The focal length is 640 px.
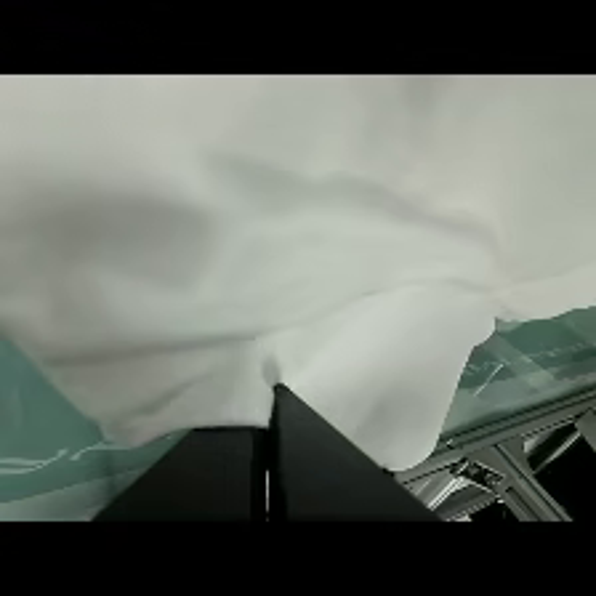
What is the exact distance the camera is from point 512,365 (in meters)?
0.38

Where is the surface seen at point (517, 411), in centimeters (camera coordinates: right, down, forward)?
(17.2, 7.4, 45.8)

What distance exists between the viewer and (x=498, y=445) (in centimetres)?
48.3

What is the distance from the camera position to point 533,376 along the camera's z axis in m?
0.42

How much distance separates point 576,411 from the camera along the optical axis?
1.821ft

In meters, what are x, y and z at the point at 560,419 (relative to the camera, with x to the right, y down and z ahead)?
(0.240, 0.094, 0.544)

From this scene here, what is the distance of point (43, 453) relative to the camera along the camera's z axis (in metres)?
0.18

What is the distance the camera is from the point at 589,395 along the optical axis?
0.55m

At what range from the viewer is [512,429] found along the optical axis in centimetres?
47.9

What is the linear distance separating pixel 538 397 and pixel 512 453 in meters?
0.06

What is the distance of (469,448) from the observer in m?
0.45

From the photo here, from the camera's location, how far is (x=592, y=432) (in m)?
0.57

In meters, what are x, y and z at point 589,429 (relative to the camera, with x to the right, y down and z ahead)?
(0.279, 0.109, 0.573)
